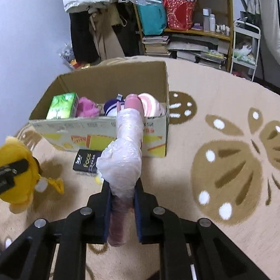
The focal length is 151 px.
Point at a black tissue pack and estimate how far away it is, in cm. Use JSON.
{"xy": [87, 163], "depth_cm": 26.6}
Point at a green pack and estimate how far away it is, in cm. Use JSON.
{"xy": [61, 106], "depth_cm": 25.6}
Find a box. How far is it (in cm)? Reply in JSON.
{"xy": [98, 128], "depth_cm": 21.6}
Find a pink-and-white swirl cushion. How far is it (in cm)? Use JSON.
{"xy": [151, 105], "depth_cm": 23.8}
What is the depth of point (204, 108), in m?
0.300
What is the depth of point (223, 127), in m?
0.261
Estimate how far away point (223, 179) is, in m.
0.208
